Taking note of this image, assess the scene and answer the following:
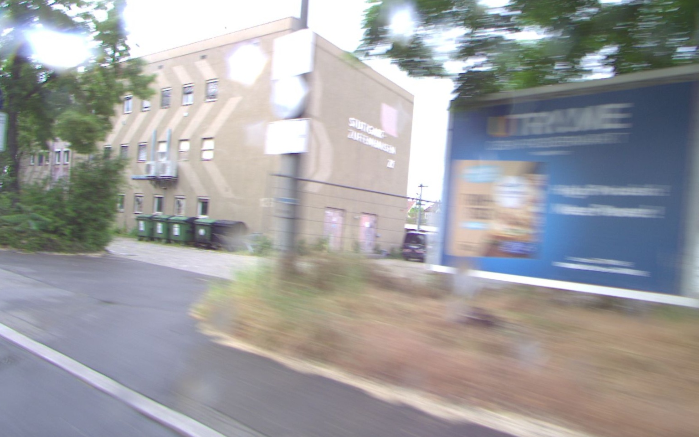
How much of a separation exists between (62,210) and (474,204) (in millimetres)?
12267

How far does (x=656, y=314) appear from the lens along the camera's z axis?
233 inches

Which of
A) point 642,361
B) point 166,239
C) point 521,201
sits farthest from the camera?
point 166,239

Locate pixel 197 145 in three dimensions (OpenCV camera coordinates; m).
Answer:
(-8.17, -3.78, 25.15)

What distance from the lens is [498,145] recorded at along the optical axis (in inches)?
274

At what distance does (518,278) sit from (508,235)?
2.10 ft

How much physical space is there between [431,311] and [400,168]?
963 inches

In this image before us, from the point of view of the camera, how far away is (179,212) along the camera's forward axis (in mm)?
26031

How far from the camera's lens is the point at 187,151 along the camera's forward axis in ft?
84.9

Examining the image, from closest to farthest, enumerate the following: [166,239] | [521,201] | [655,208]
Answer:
[655,208] < [521,201] < [166,239]

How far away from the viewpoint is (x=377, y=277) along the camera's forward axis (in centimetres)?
716

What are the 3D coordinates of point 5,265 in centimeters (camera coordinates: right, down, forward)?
(-690, 94, 951)

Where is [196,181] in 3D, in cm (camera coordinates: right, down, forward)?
(-822, -191, 2505)

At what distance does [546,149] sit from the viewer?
6.45m

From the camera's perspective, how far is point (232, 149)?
23394 mm

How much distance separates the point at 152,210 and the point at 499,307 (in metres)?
25.1

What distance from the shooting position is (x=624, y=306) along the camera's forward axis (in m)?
6.50

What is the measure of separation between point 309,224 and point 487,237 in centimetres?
1657

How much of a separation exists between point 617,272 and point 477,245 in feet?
6.73

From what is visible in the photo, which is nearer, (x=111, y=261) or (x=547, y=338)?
(x=547, y=338)

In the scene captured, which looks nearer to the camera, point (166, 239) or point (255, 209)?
point (255, 209)

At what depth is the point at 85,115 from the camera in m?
13.7
